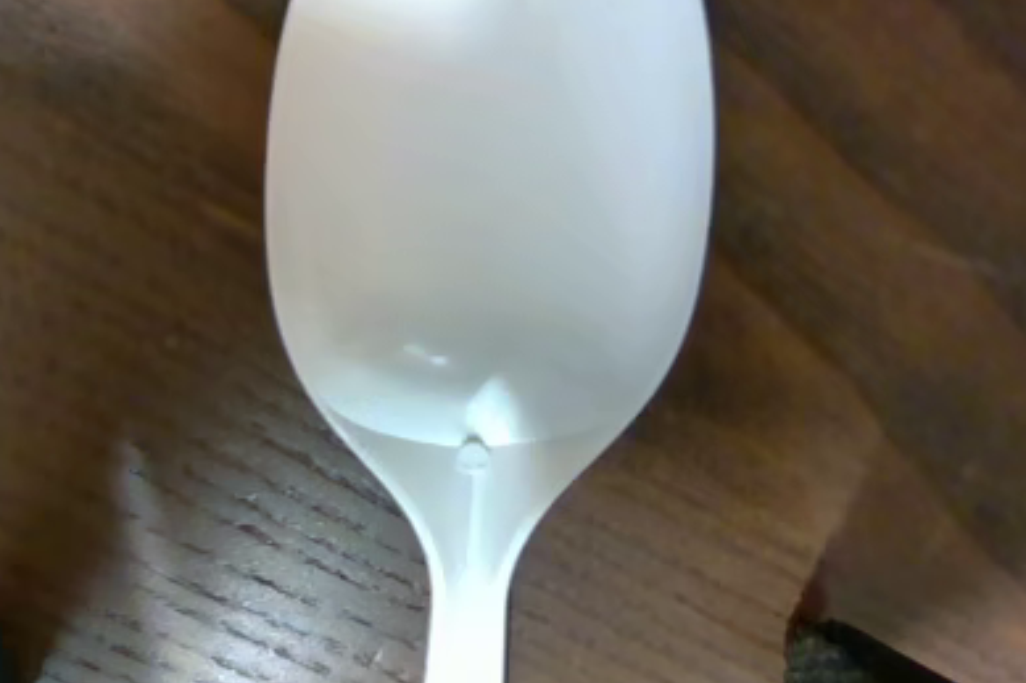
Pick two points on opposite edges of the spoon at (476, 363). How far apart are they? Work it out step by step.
Real size ≈ 3.5 cm
Edges: (294, 363), (668, 363)
Size in pixels = 668 - 294 = 374 px
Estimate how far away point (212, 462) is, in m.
0.088
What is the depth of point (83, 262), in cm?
7.9
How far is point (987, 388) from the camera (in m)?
0.086
